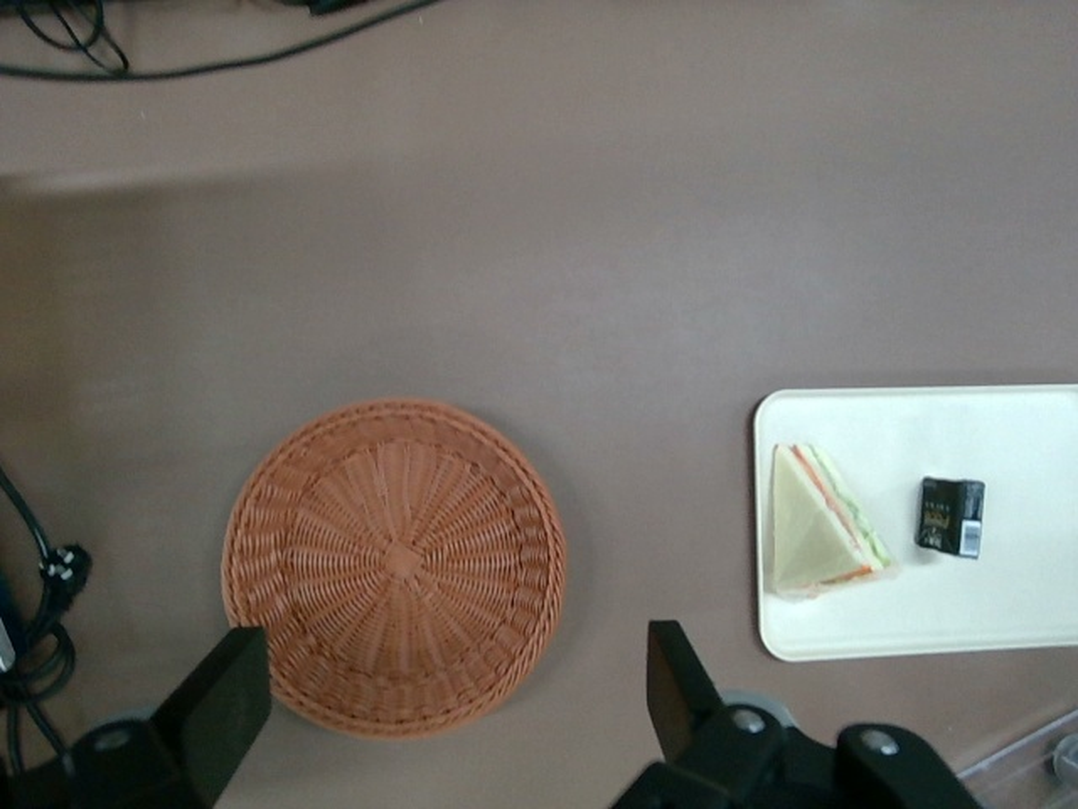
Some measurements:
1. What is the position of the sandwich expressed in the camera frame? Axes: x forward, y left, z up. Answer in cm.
(56.4, -24.8, -11.6)
